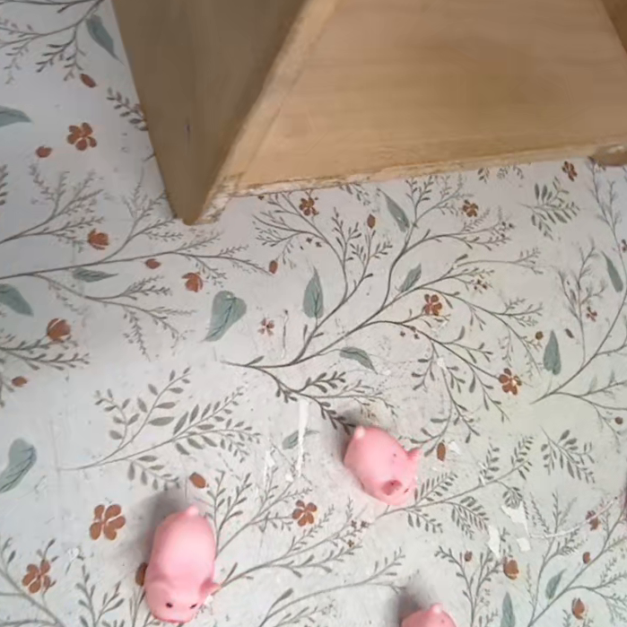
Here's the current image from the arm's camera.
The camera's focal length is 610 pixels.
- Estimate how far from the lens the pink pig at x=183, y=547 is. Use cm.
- approximately 28.1 cm
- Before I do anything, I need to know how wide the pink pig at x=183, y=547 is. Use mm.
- approximately 31 mm
